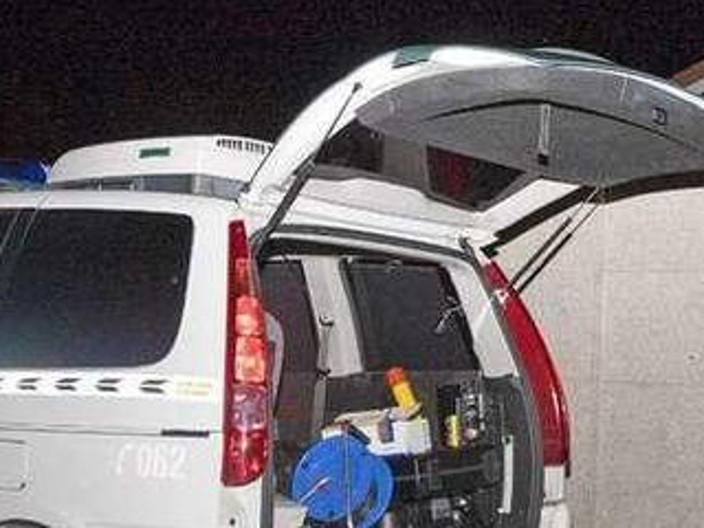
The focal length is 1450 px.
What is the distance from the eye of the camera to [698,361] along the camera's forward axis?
21.8ft

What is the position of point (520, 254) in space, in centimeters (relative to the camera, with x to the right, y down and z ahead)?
(85, -5, 729)

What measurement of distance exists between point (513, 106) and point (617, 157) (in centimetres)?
80

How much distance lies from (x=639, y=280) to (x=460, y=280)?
163 cm

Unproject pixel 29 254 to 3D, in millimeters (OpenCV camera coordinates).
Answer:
(-1090, -29, 5190)

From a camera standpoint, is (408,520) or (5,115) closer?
(408,520)

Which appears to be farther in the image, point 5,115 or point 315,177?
point 5,115

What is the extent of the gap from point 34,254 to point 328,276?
1.19m

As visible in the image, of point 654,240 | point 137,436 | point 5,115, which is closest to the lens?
point 137,436

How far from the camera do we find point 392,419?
5.05 metres

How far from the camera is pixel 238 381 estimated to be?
4.35 meters

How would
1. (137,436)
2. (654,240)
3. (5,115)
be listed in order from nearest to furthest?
1. (137,436)
2. (654,240)
3. (5,115)

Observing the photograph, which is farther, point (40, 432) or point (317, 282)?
point (317, 282)

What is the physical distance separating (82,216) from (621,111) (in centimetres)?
191

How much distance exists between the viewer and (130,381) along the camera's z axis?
4.52m

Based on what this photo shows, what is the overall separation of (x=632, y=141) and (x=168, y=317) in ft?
6.73

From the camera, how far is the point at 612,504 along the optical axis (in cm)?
689

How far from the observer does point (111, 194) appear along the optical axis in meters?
5.02

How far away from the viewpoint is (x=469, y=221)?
560cm

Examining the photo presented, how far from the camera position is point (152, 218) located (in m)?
4.79

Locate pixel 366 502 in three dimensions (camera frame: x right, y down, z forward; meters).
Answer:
(0.05, 0.80, 4.88)

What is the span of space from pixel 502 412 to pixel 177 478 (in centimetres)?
147

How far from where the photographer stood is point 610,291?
700cm
